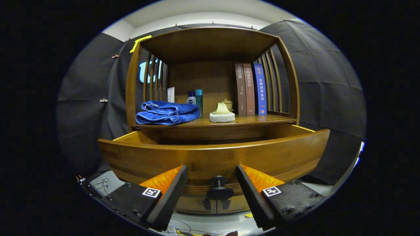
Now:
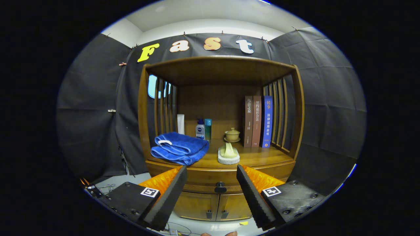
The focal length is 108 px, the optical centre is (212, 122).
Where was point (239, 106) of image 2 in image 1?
[230, 79]
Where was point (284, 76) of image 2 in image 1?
[270, 46]
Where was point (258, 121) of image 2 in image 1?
[250, 86]
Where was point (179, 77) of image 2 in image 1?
[170, 52]
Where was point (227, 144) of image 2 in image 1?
[219, 103]
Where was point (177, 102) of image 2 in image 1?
[167, 80]
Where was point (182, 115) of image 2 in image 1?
[172, 88]
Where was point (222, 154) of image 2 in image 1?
[214, 112]
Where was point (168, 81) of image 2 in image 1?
[159, 58]
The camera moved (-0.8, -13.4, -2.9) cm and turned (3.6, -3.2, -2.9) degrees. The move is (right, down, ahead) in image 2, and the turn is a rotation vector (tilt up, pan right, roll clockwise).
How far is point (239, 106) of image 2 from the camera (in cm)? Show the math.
Same point in image 1: (230, 79)
Lens distortion: too large to triangulate
Depth ~ 61.0 cm
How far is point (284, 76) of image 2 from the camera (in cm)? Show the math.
Same point in image 1: (270, 46)
Lens distortion: too large to triangulate
Depth ~ 33.6 cm
